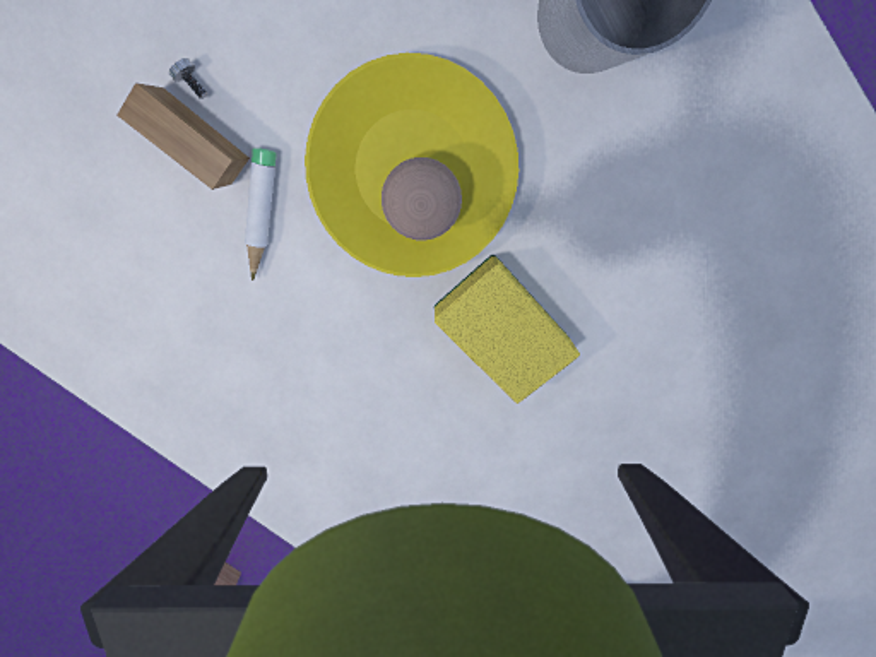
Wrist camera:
Input: How far ahead of the fingertips, along the approach axis, is the plate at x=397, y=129 (mm)? Answer in a sentence.
Output: Depth-wise, along the approach, the plate lies in front of the fingers by 299 mm.
Input: How far ahead of the fingertips, along the approach axis, is the point at x=348, y=231 (mm)? Answer in a sentence.
Output: Depth-wise, along the approach, the point at x=348, y=231 lies in front of the fingers by 288 mm.
Input: How far ahead of the fingertips, along the approach axis, is the bolt (mm)? Answer in a sentence.
Output: Depth-wise, along the approach, the bolt lies in front of the fingers by 286 mm.
Input: How far ahead of the fingertips, along the approach axis, is the ball (mm)? Answer in a sentence.
Output: Depth-wise, along the approach, the ball lies in front of the fingers by 237 mm.
Input: How far ahead of the fingertips, along the approach axis, is the block @ x=182, y=136 (mm)? Answer in a sentence.
Output: Depth-wise, along the approach, the block @ x=182, y=136 lies in front of the fingers by 262 mm.
Input: How far ahead of the fingertips, along the approach axis, is the marker (mm)? Answer in a sentence.
Output: Depth-wise, along the approach, the marker lies in front of the fingers by 286 mm.
Input: What forward advance puts the fingertips level with the sponge @ x=505, y=331 (mm)? Answer in a sentence.
Output: In the pointing direction, the distance still to close between the jaws and the sponge @ x=505, y=331 is 271 mm.
